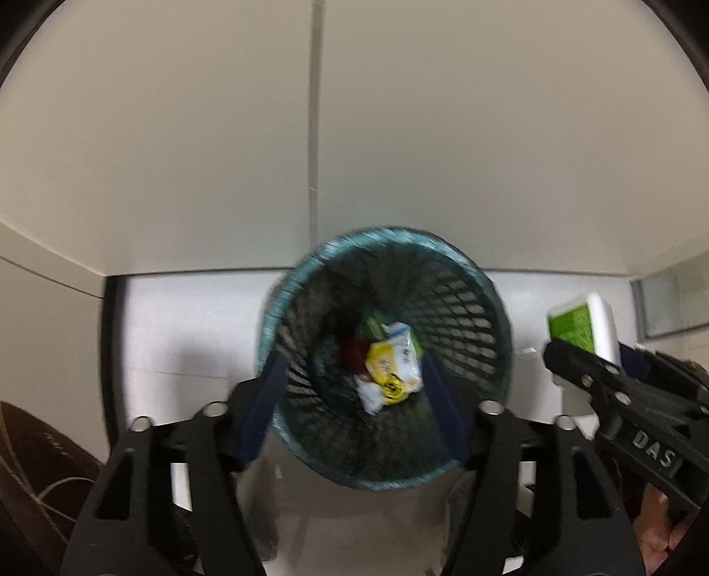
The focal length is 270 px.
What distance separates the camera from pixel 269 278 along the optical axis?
0.525 m

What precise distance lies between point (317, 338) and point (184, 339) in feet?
0.954

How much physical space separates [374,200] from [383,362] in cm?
30.1

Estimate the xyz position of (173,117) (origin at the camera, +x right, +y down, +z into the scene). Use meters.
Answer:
(-0.109, -0.107, 0.114)

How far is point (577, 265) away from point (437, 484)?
557 mm

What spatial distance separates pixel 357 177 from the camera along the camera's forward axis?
0.201 metres

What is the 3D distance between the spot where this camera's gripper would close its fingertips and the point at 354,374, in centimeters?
36.1

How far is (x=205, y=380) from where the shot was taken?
1.562ft

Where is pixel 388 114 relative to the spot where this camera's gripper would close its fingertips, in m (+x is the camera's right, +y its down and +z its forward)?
(0.022, -0.141, 0.007)

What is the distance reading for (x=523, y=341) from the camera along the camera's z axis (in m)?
0.545

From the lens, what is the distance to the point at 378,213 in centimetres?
26.1

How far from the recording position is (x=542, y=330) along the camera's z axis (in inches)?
21.90

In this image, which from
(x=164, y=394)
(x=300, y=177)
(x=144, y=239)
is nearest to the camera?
(x=300, y=177)

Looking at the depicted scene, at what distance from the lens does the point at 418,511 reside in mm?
455

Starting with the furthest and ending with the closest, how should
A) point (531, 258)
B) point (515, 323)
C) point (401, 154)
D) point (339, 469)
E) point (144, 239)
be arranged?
1. point (515, 323)
2. point (531, 258)
3. point (144, 239)
4. point (339, 469)
5. point (401, 154)

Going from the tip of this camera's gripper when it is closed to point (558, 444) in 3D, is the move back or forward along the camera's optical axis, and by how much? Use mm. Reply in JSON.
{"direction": "back", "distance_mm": 74}

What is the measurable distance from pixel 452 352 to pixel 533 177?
0.279m

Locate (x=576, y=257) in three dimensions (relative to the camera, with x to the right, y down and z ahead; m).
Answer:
(0.415, -0.064, 0.373)

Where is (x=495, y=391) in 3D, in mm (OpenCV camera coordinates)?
(169, 117, 274)

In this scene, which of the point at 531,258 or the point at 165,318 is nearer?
the point at 531,258

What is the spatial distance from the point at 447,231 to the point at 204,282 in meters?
0.476

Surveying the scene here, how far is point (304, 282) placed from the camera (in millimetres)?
278

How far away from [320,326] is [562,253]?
0.438 metres

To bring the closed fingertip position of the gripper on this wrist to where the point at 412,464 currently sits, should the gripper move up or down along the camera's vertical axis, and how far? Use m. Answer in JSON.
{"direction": "down", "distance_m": 0.163}

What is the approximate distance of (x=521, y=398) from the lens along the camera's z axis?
1.679 ft

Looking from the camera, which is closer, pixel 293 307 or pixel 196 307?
pixel 293 307
